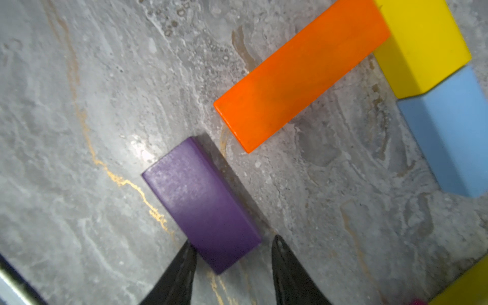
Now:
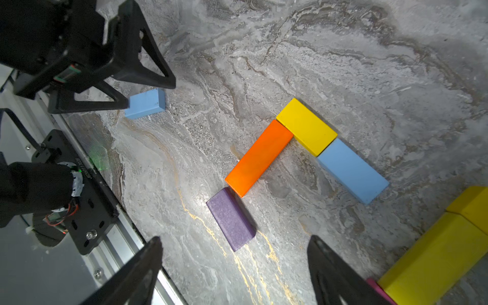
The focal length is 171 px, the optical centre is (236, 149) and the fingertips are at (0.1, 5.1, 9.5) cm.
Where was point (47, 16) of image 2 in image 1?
out of view
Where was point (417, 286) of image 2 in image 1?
out of view
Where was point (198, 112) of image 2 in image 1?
out of view
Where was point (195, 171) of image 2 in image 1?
[132, 73]
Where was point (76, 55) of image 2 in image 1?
out of view
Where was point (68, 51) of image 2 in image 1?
out of view
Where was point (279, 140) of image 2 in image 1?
[358, 40]
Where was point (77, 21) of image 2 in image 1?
out of view
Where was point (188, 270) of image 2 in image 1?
[97, 289]
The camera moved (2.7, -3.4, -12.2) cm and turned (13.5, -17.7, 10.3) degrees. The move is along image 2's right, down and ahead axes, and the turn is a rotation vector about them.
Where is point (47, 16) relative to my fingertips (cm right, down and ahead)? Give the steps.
Same point in image 1: out of view, so can't triangulate
Estimated depth ≈ 12.9 cm
Right of the camera ≈ -14.3 cm
Down from the camera ≈ -9.4 cm
From the fingertips = (right, down, depth) - fingertips = (-14.3, -9.4, 12.9) - (0.1, 5.1, 9.5) = (-14.4, -14.5, 3.4) cm
Would closing now pinch that exact spot? no
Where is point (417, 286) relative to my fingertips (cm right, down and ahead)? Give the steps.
Same point in image 1: out of view, so can't triangulate
Estimated depth ≈ 14.7 cm
Right of the camera ≈ 15.6 cm
Down from the camera ≈ 11.0 cm
From the fingertips = (right, down, depth) - fingertips = (15.6, 11.0, 14.7) - (0.1, 5.1, 9.5) = (15.5, 5.9, 5.2) cm
Would closing now pinch that exact spot? no
